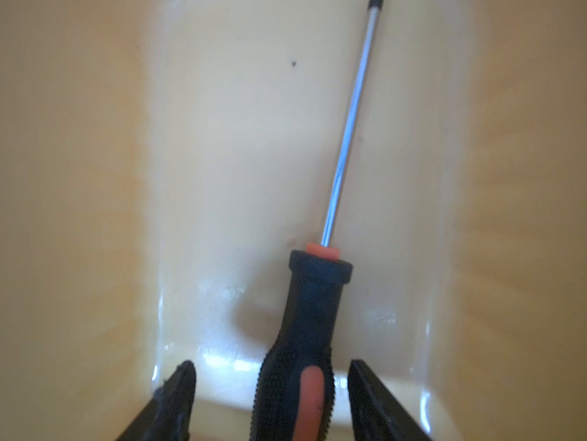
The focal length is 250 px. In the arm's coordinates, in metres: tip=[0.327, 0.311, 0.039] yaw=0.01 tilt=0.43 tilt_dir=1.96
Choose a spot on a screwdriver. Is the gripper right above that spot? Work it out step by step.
Screwdriver: pixel (295, 394)
Where the gripper would land: (270, 371)
Gap right in the image ≈ 0.010 m
Gap up in the image ≈ -0.004 m
Image right, in the arm's axes = (cos(yaw), sin(yaw)) = (cos(0.01), sin(0.01)) = (1.000, 0.010)
Image up, in the arm's axes = (-sin(yaw), cos(yaw)) = (-0.010, 1.000)
Move = gap right × image right + gap up × image up = 0.010 × (1.000, 0.010) + (-0.004) × (-0.010, 1.000) = (0.010, -0.004) m
New position = tip + move = (0.327, 0.311) + (0.010, -0.004) = (0.337, 0.307) m
Length of the move = √(0.010² + (-0.004)²) = 0.011 m
Lined up (within 0.02 m)? 0.011 < 0.02, so yes
